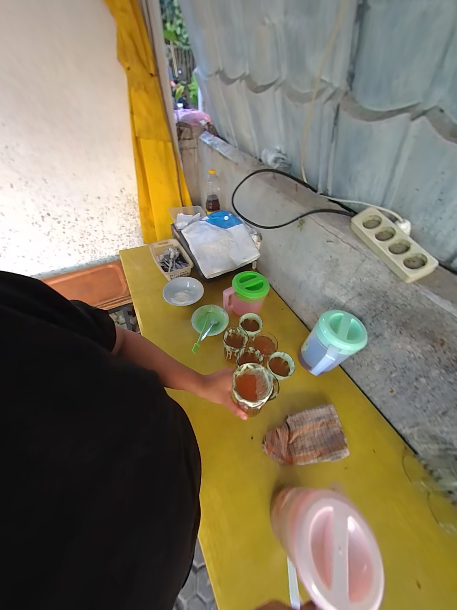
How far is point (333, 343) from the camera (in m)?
0.56
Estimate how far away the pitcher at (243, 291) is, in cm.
79.7
